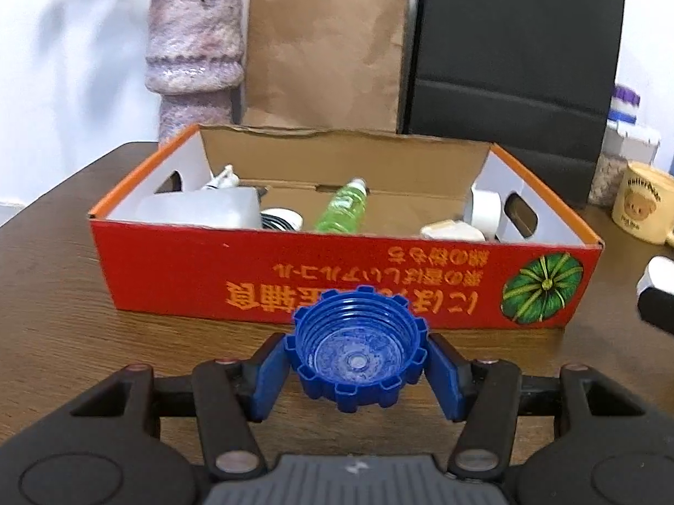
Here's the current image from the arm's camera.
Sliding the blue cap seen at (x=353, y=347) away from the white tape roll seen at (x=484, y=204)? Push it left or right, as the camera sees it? left
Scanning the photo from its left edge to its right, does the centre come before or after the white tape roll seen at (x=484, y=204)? before
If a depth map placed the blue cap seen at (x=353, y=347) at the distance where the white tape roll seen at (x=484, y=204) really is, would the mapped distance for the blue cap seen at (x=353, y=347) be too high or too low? too high
